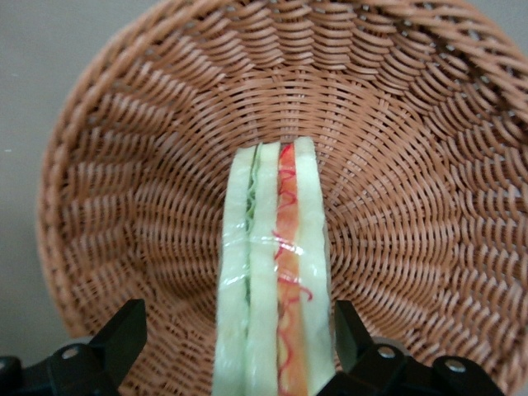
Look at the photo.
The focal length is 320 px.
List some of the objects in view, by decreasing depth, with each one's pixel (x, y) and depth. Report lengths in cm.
- brown wicker basket: [415, 113], 19.1 cm
- wrapped sandwich: [274, 335], 13.3 cm

